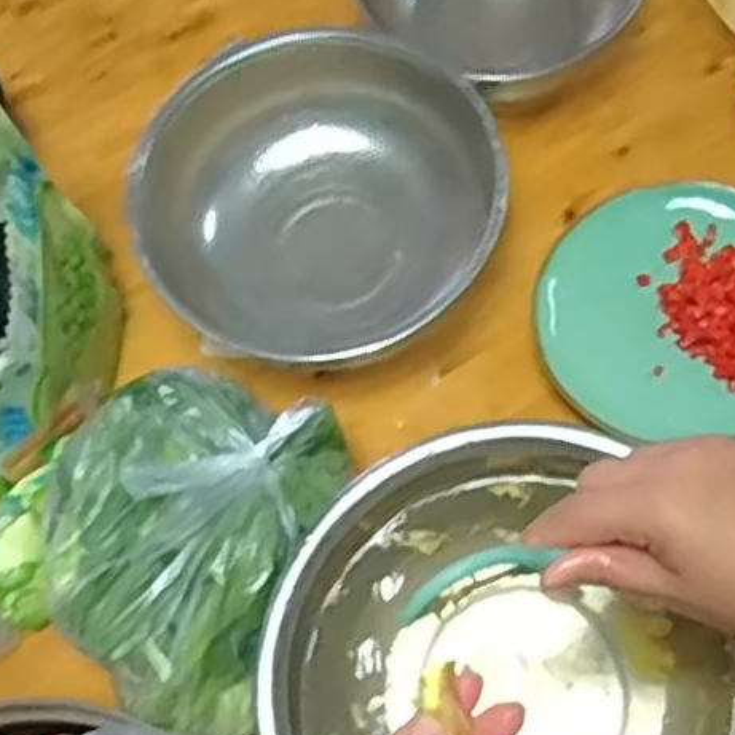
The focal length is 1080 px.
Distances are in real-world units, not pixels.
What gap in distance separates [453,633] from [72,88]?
53.3 centimetres

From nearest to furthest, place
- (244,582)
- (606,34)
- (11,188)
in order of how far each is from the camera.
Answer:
1. (244,582)
2. (11,188)
3. (606,34)

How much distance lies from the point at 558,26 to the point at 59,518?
0.533 m

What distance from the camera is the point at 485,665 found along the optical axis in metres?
0.646

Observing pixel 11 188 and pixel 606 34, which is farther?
pixel 606 34

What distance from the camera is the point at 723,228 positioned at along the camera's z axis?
2.420 ft

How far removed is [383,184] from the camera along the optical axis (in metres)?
0.811

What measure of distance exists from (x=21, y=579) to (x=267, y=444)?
0.598 ft

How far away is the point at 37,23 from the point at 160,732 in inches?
23.26

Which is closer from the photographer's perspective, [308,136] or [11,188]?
[11,188]

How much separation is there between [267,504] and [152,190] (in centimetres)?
24.1

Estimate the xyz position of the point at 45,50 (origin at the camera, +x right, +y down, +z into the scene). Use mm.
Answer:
(-251, -247, 911)

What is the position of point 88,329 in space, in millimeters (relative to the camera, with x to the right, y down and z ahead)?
(-185, -23, 752)

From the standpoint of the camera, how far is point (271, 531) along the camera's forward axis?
62.9 centimetres

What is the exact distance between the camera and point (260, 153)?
0.818 metres

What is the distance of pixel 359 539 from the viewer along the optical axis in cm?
66.1

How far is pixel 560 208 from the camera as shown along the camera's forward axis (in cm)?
80.3

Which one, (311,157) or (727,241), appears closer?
(727,241)

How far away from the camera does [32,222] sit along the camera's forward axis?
2.325 feet

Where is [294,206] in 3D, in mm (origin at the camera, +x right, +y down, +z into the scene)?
(-51, -116, 817)

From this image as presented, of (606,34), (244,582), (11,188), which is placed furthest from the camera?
(606,34)

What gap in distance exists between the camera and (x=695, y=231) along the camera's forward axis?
2.442 feet

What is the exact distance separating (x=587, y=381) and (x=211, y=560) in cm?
27.0
